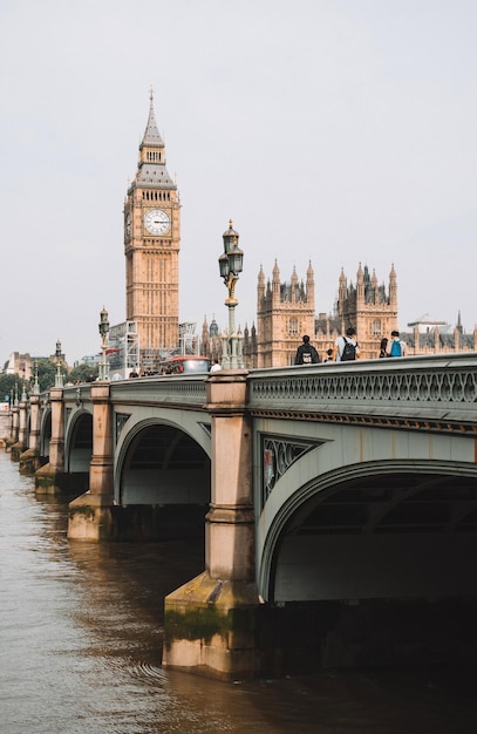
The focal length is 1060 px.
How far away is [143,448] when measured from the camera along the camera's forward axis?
106ft

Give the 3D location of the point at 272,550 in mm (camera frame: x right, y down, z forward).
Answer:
(508, 2742, 15859)

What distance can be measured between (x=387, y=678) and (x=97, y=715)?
4350mm

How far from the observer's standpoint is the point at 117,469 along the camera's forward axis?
3198 cm

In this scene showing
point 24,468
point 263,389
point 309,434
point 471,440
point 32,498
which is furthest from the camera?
point 24,468

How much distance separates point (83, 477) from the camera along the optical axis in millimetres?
49750

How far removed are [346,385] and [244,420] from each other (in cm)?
485

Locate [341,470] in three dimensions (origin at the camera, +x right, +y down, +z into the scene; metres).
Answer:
(1.22, 1.22, 12.52)

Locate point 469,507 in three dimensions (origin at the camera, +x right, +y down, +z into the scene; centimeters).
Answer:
(345, 210, 1588)

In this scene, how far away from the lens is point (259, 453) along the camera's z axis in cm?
1650

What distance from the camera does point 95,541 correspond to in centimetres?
3275

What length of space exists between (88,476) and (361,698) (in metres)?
35.9

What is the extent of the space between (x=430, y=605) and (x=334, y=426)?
5.01 m

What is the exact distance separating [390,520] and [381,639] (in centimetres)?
186

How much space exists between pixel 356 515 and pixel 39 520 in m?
25.6

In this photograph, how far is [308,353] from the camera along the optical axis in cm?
1695

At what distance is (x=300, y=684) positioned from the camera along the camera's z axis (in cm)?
1570

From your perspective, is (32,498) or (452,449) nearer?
(452,449)

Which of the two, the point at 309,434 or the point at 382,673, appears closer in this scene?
the point at 309,434

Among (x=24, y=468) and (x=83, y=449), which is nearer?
(x=83, y=449)

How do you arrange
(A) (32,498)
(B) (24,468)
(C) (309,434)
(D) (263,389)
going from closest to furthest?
(C) (309,434) < (D) (263,389) < (A) (32,498) < (B) (24,468)

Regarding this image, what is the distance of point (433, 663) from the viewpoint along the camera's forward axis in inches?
650

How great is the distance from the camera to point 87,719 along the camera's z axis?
15.5m
